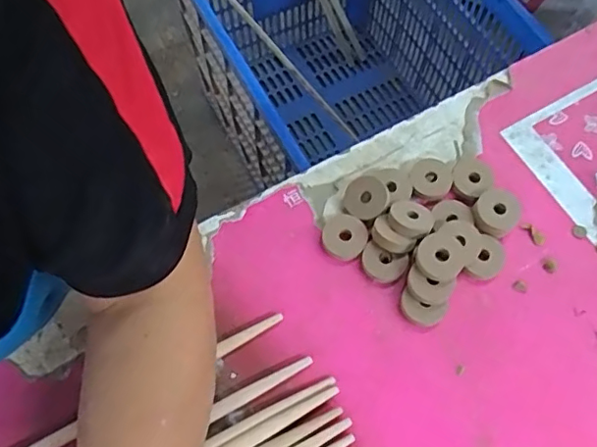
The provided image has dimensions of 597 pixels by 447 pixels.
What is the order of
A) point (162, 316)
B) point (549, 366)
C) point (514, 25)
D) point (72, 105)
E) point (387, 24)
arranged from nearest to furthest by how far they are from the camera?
1. point (72, 105)
2. point (162, 316)
3. point (549, 366)
4. point (514, 25)
5. point (387, 24)

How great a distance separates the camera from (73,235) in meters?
0.271

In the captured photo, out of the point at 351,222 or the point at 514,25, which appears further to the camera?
the point at 514,25

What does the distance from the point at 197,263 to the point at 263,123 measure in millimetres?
574

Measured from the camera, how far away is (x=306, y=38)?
132.9 centimetres

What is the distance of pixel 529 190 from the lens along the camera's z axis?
0.447m

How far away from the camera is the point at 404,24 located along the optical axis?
1215 mm

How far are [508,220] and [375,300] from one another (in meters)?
0.122

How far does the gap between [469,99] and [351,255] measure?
18.6 cm

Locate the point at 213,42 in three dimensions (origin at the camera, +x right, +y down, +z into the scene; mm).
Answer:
(-146, -313, 967)

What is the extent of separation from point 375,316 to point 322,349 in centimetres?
4.7

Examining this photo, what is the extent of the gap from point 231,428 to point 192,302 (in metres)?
0.096

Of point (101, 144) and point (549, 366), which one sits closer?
point (101, 144)

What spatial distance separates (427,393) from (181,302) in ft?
0.607

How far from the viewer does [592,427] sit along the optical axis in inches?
14.65

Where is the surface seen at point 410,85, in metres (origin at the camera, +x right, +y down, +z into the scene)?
(0.259, -0.317, 1.258)

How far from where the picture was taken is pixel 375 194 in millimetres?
434

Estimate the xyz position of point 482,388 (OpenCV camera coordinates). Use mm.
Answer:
(132, 119, 387)

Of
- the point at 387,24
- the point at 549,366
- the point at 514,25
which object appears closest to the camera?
the point at 549,366

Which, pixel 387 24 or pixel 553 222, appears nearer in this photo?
pixel 553 222

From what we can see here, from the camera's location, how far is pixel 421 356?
39.7cm

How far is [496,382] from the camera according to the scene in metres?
0.388

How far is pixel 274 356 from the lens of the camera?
40.0 centimetres
